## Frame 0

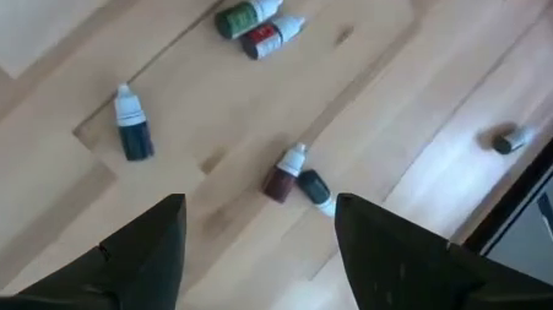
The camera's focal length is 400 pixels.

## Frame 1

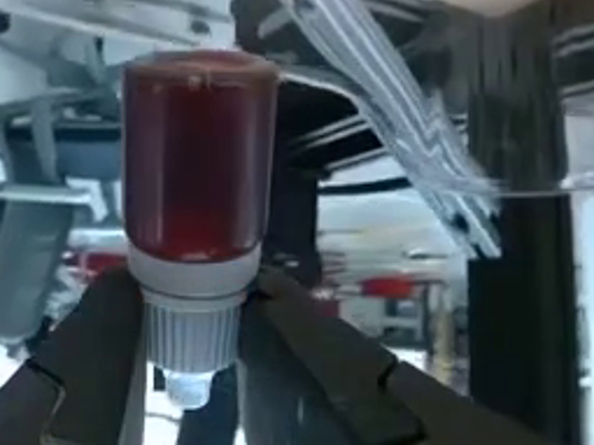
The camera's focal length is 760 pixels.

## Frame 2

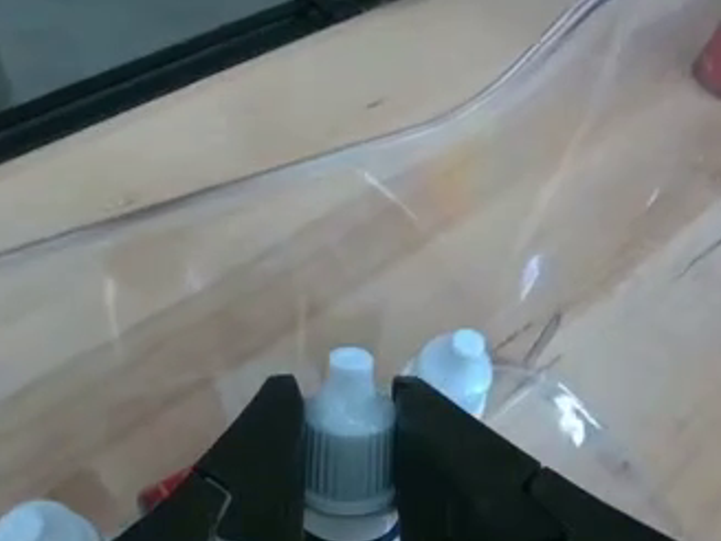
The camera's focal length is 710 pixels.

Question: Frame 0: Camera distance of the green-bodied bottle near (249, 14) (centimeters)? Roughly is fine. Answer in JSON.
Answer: {"value_cm": 26}

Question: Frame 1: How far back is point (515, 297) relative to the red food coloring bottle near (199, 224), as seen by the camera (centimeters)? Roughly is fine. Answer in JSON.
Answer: {"value_cm": 27}

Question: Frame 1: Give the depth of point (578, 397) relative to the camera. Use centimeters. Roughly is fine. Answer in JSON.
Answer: {"value_cm": 35}

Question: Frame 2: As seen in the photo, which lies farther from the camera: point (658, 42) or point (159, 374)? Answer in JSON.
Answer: {"value": "point (658, 42)"}

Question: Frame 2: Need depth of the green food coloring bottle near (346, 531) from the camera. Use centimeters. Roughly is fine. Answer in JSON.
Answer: {"value_cm": 10}

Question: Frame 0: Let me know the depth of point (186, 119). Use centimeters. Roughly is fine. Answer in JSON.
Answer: {"value_cm": 27}

